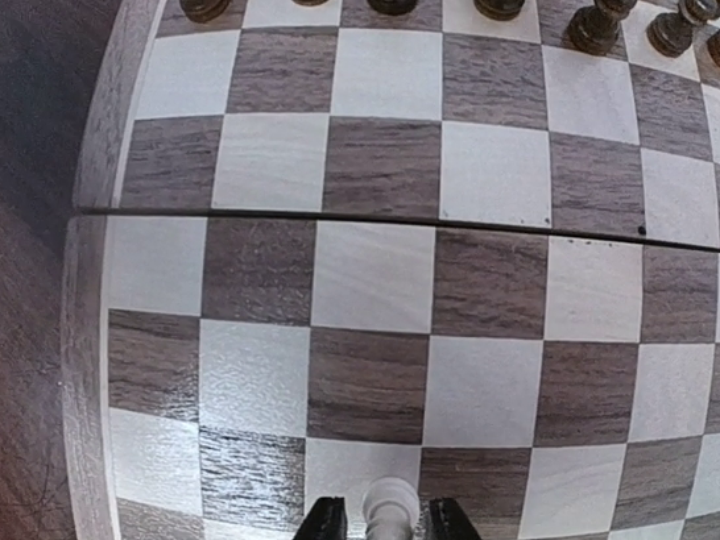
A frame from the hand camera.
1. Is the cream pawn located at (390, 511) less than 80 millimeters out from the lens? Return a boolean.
False
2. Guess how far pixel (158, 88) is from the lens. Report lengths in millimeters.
122 millimeters
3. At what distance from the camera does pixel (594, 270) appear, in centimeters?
11.1 centimeters
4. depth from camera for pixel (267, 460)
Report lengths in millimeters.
112 millimeters
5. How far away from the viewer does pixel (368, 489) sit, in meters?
0.107 meters
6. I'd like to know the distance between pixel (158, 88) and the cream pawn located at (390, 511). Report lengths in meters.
0.136 meters
